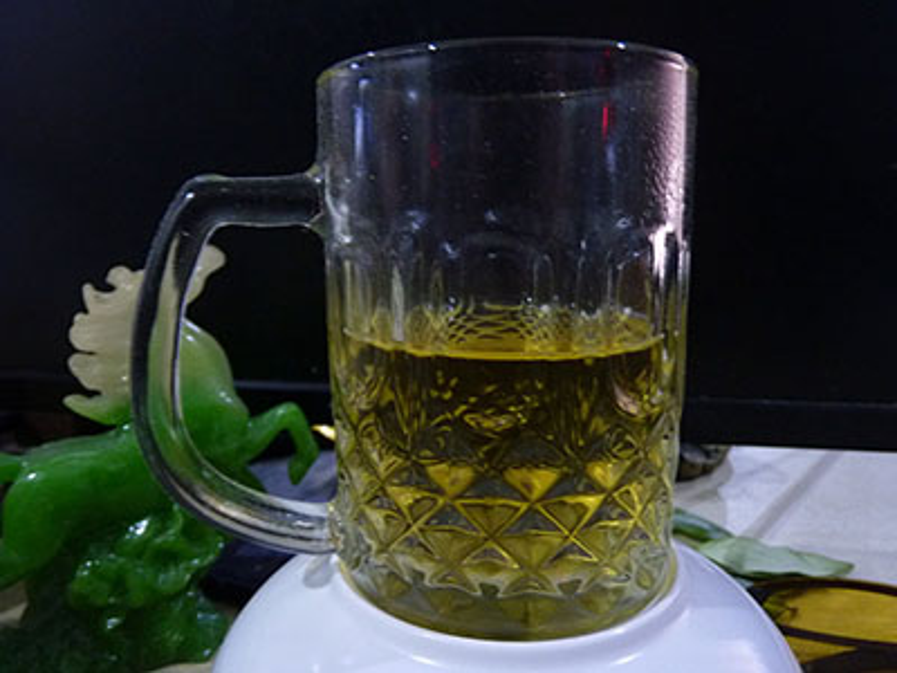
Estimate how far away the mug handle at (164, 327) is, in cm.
16.4
